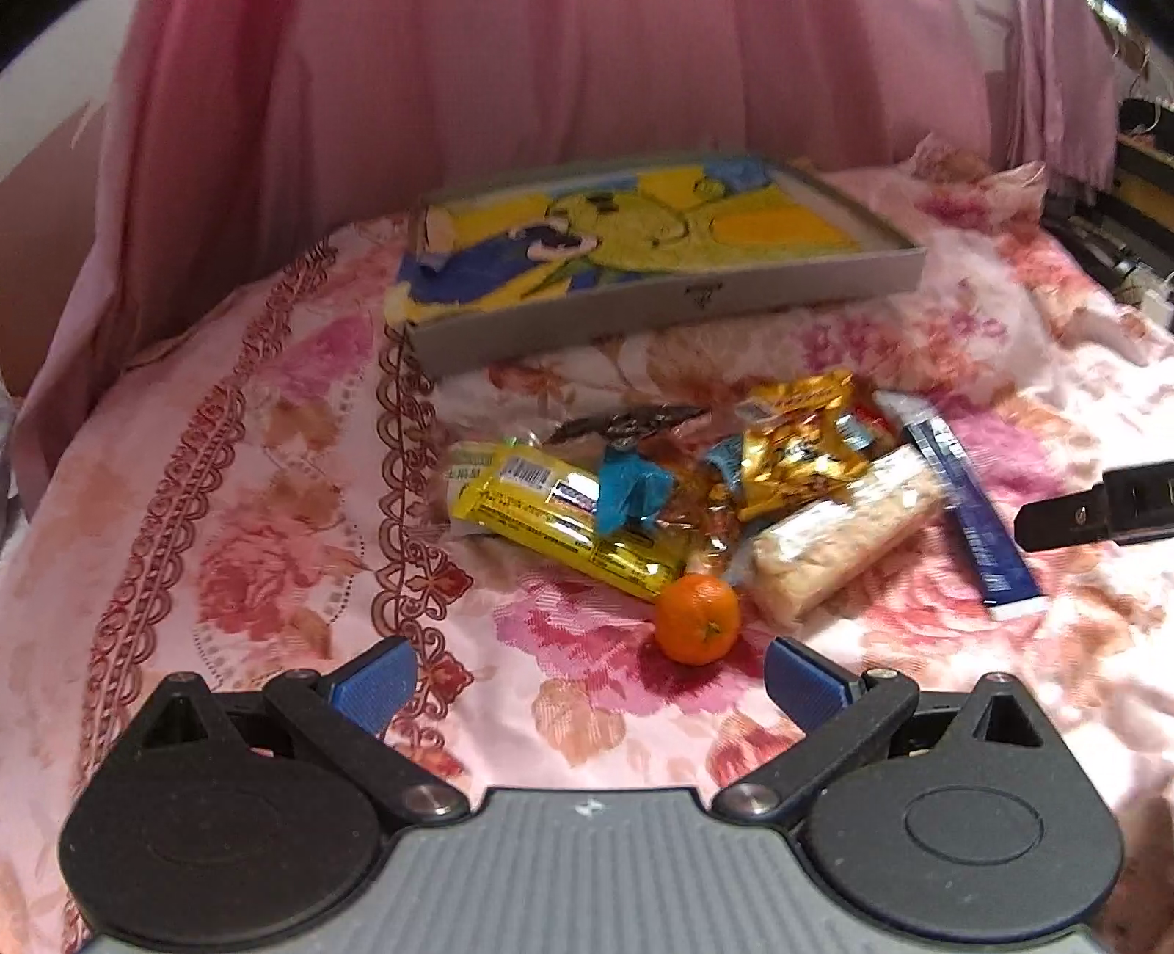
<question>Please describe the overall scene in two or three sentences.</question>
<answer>A small orange citrus fruit lies beside a pile of wrapped snacks and sweets on a pink floral cloth, with a dark blue packet to the right. Behind them is a shallow grey box-like object with a colourful yellow and blue picture on top, in front of pink curtain-like fabric. The two jaws of a gripper with blue pads are visible in the foreground.</answer>
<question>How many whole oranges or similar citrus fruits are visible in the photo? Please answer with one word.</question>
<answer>One</answer>
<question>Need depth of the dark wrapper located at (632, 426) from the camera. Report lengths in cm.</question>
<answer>~28.4 cm.</answer>
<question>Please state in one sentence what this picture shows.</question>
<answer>The picture shows a gripper facing a small orange fruit and an assortment of wrapped snacks on a floral cloth, with a colourful box-like object behind them.</answer>
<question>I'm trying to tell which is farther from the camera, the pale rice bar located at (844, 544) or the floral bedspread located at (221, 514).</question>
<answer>The floral bedspread.</answer>
